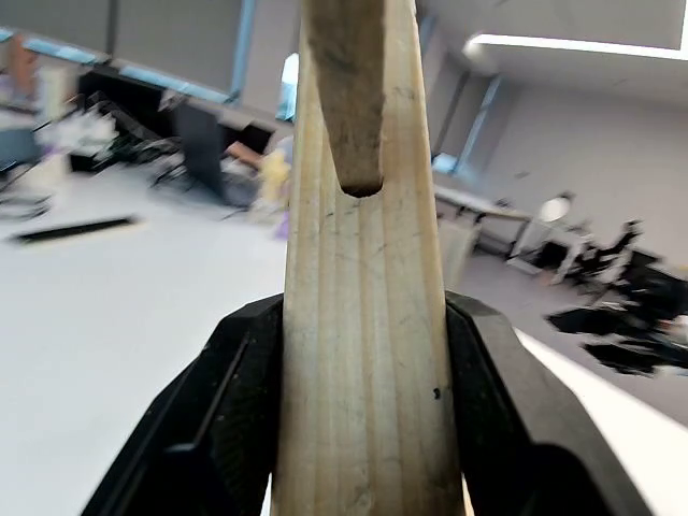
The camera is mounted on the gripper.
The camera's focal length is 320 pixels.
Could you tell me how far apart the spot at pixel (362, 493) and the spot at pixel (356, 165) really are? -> Approximately 7.2 cm
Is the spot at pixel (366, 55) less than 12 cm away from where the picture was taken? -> Yes
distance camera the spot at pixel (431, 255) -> Approximately 8.3 cm
